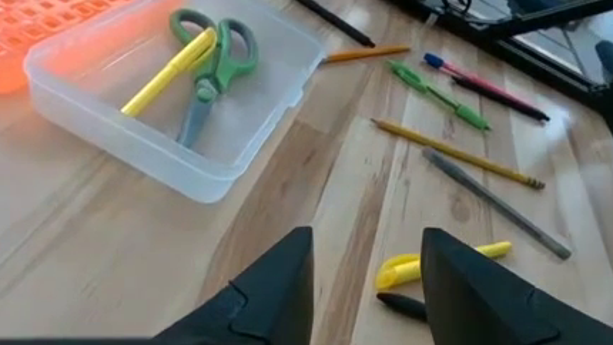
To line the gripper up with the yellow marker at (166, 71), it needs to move 12.5 cm to the left.
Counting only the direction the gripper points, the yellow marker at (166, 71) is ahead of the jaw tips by 22.3 cm.
